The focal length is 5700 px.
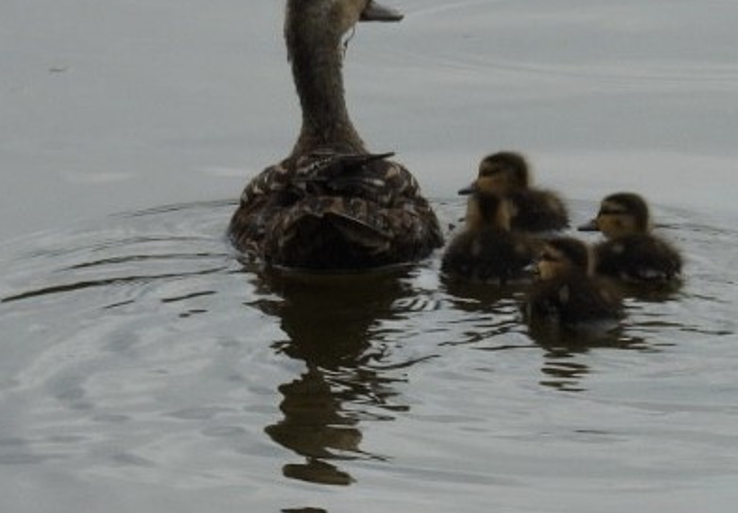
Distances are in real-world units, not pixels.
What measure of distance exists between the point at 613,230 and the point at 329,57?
2155 millimetres

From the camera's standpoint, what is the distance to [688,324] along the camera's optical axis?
14083 mm

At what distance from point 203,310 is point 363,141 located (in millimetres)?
3151

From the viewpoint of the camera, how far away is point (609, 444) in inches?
478

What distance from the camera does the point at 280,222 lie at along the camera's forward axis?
1553 cm

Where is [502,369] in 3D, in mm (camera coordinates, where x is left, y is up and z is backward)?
(-313, -265, -13392)

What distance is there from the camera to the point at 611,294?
14.4 m

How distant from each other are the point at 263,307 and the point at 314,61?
248 centimetres

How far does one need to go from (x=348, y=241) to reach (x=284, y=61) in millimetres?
4245

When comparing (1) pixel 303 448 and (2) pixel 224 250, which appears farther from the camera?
(2) pixel 224 250

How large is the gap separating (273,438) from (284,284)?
291 cm

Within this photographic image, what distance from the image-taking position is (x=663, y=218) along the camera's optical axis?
1604 centimetres

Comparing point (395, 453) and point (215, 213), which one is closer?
point (395, 453)

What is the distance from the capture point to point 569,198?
1695 centimetres

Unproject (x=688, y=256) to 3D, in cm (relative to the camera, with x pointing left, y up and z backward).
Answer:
(-86, 0, -1530)

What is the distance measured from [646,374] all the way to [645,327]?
0.93 meters

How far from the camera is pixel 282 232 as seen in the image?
609 inches

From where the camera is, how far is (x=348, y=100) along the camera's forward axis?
19012mm

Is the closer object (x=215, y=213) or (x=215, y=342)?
(x=215, y=342)

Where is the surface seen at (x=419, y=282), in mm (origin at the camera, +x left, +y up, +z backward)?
(-137, -71, -15392)

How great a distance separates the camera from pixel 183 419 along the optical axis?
1259 centimetres
